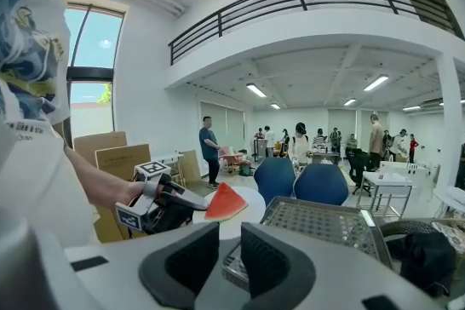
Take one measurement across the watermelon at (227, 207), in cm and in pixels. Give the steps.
Physical span ≈ 5.7 cm
Opposite edges: (211, 198), (237, 213)
Span in the image = sqrt((237 - 211)^2 + (213 - 198)^2) = 30 px
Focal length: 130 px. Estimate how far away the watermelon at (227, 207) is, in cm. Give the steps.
Distance = focal length * physical span / span in the image = 130 * 5.7 / 30 = 24.7 cm
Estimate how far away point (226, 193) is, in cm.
24.3
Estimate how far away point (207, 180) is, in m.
3.583
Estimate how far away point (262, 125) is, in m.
6.245
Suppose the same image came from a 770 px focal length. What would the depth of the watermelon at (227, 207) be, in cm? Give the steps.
Distance = focal length * physical span / span in the image = 770 * 5.7 / 30 = 146.3 cm
